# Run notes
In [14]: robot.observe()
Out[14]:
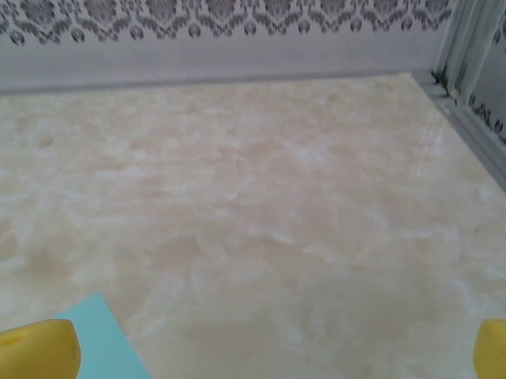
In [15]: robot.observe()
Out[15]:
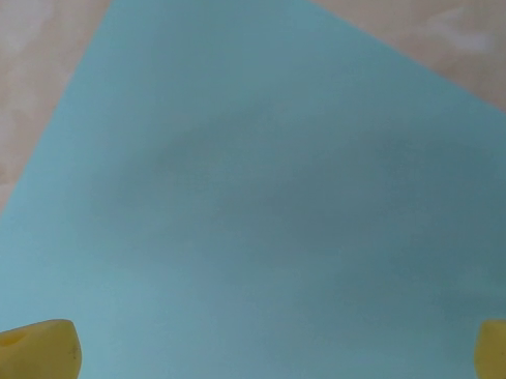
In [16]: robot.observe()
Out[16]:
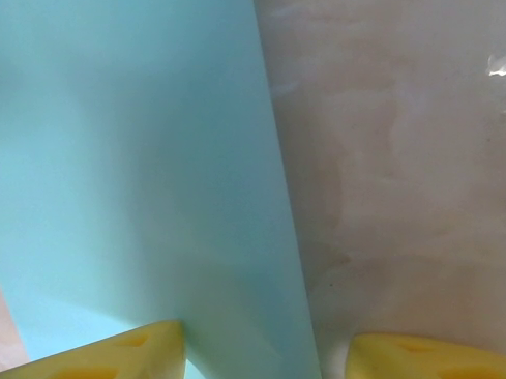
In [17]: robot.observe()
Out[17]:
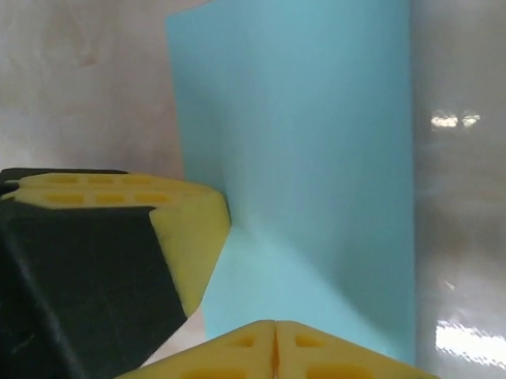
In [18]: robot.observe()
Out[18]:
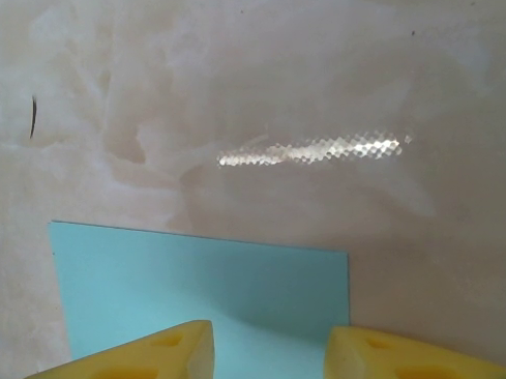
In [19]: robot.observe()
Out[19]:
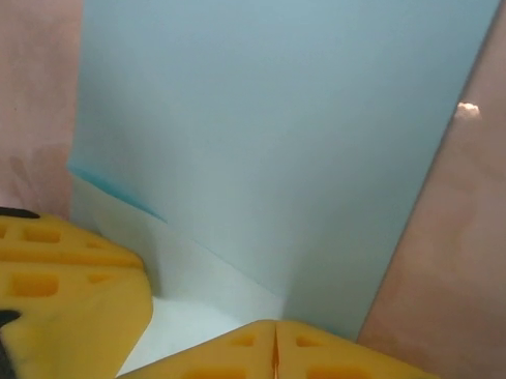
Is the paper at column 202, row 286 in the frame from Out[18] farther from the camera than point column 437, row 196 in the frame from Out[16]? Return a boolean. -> True
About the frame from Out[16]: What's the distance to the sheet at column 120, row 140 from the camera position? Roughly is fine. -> 8 cm
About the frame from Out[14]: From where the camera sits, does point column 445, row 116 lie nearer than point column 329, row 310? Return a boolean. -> False
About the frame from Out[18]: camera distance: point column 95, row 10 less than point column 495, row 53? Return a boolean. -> False
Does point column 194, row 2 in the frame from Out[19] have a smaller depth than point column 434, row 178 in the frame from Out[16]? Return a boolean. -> False
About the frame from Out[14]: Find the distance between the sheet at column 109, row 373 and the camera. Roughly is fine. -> 21 cm
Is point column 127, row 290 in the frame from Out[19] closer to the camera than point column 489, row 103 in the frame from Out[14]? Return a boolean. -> True
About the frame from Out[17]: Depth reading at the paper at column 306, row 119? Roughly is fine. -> 12 cm
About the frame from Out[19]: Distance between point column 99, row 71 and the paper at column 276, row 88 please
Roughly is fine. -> 5 cm
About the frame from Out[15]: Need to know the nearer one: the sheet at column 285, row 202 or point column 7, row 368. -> Point column 7, row 368
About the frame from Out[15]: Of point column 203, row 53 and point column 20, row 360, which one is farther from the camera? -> Point column 203, row 53
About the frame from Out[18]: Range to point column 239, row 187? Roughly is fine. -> 9 cm
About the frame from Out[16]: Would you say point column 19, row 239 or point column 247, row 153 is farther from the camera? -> Point column 19, row 239
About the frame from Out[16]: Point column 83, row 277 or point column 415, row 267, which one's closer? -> Point column 415, row 267
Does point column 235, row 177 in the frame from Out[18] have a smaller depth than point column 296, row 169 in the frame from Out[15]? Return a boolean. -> True
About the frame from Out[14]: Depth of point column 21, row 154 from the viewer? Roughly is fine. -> 33 cm
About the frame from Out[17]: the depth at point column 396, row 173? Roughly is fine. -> 11 cm
